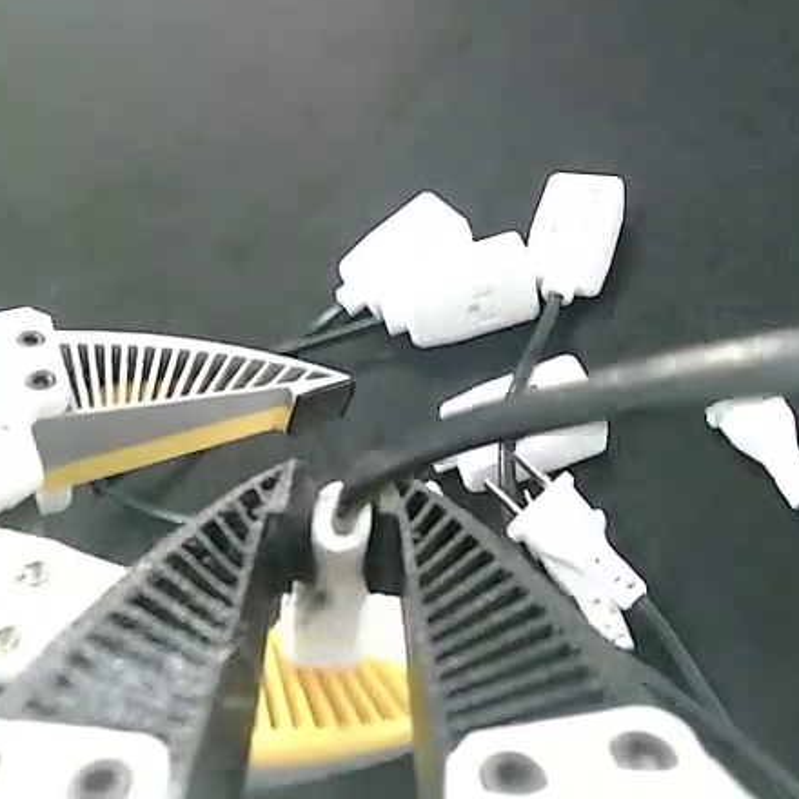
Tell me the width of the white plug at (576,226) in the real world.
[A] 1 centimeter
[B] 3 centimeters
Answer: B
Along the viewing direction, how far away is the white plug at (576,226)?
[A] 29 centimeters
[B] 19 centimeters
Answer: A
